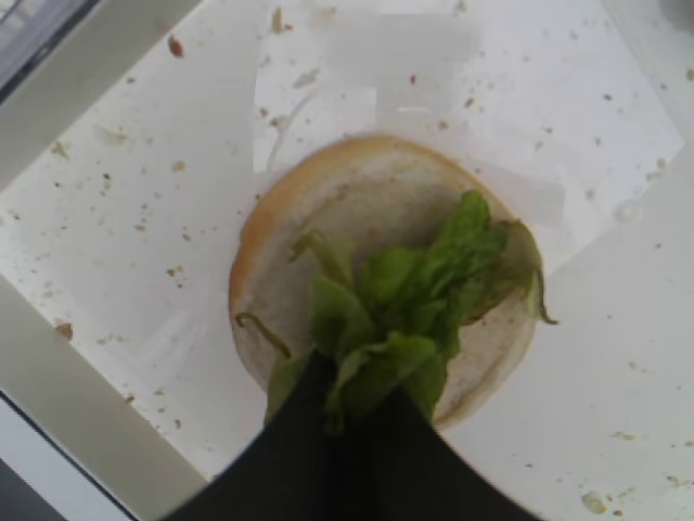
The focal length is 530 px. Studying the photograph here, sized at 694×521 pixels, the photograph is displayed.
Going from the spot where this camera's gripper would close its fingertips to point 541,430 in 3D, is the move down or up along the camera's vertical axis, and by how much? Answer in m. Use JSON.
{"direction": "down", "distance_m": 0.029}

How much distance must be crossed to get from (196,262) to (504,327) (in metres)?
0.097

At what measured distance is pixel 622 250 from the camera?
15.5 centimetres

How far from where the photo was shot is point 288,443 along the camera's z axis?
0.079 m

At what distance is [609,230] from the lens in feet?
0.503

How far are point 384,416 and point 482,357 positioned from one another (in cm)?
7.7

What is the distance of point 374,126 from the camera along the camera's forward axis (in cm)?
15.0

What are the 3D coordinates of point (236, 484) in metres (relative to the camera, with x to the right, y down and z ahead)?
(-0.015, 0.031, 0.069)

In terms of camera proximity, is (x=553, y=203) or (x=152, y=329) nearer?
(x=553, y=203)

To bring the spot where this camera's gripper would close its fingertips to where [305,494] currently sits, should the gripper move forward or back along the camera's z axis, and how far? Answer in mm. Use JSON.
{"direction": "back", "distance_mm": 52}

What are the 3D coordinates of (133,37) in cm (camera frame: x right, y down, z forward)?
(-5.8, -5.6, 14.4)

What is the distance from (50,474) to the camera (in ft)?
0.702

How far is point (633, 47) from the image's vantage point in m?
0.137

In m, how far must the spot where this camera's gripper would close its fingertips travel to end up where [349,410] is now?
0.025

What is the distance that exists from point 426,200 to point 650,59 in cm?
6.7

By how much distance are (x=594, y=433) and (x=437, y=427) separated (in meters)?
0.053

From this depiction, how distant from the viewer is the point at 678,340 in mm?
163

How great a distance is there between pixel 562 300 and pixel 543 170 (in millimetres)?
41

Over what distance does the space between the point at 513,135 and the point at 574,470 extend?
11.8cm

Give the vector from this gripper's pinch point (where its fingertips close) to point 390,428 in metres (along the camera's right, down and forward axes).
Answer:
(0.007, -0.004, -0.036)

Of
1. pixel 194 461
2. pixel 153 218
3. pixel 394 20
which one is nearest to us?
pixel 394 20

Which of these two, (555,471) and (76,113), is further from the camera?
(555,471)

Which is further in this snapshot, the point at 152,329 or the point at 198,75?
the point at 152,329

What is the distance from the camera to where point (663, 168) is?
146 mm

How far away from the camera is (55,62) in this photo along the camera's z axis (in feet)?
0.444

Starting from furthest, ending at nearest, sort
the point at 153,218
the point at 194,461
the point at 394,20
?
1. the point at 194,461
2. the point at 153,218
3. the point at 394,20

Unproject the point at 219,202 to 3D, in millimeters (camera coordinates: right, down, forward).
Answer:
(-40, -13, 162)
